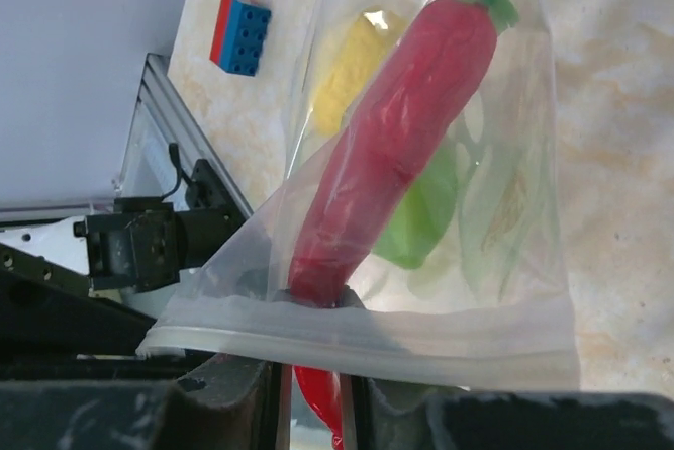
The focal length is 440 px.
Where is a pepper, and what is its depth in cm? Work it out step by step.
Location: (387, 152)
Edge pixels: (351, 114), (426, 164)
Size in pixels = √((426 − 351)² + (164 − 114)²) = 90 px
Real size ≈ 2.5 cm
Distance from the camera = focal length × real size ÷ size in pixels = 440 × 2.5 ÷ 90 = 12.2 cm
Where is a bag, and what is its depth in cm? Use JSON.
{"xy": [508, 192], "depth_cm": 25.6}
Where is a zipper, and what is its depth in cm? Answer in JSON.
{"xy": [358, 339], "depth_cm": 9.8}
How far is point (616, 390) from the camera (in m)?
0.230
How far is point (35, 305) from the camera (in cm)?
11.6
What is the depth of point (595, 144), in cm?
22.4
